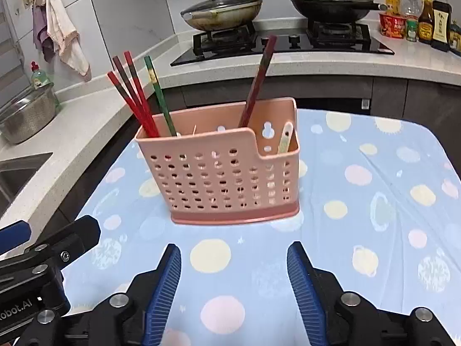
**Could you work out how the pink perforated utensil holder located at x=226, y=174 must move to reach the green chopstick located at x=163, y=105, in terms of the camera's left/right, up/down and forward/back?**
Left 7.9 centimeters, up 8.6 centimeters, forward 0.8 centimeters

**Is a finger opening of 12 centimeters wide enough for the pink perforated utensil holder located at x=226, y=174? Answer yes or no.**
No

